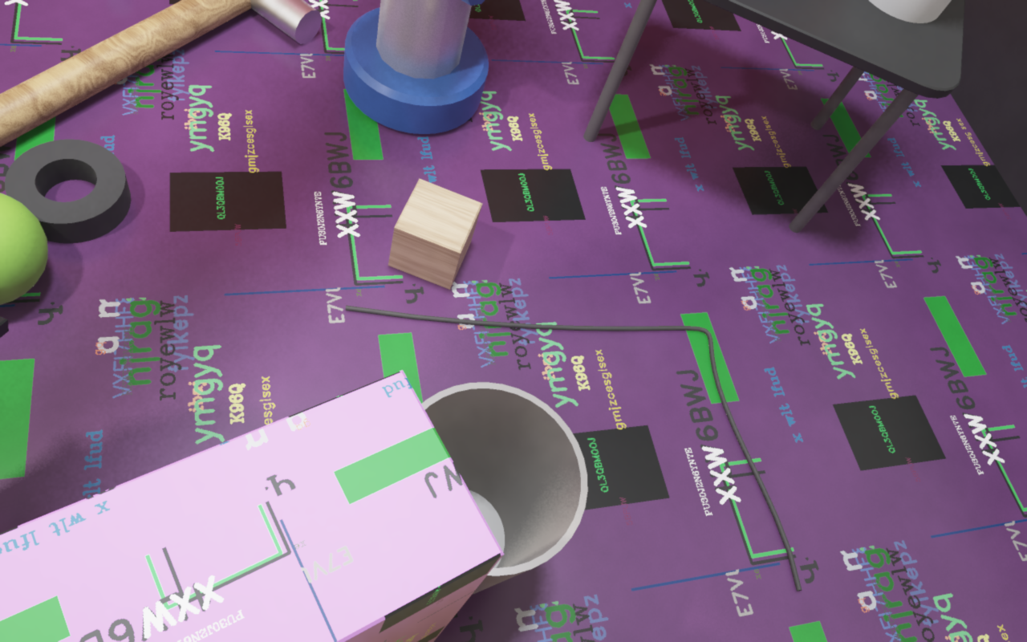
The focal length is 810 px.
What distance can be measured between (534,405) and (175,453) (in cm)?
19.4

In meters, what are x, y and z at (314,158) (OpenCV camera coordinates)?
(-0.132, -0.108, 0.536)

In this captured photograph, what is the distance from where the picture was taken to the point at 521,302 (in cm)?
51.5

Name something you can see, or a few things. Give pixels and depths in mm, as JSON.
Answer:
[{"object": "block", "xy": [433, 233], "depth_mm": 475}]

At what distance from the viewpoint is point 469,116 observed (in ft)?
1.899

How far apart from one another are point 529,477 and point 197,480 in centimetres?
21.5

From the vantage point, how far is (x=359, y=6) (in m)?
0.621

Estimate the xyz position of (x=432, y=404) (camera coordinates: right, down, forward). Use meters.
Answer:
(-0.035, 0.036, 0.355)

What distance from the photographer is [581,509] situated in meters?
0.345

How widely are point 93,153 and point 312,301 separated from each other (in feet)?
0.509

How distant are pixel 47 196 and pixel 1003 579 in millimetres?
618

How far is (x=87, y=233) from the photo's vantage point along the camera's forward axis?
463mm

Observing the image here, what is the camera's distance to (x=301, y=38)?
1.902 feet

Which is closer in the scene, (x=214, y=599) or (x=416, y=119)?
(x=214, y=599)

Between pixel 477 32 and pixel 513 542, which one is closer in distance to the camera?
pixel 513 542

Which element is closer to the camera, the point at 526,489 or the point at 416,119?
the point at 526,489

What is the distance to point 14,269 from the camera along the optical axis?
409mm

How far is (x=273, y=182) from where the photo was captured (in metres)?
0.519
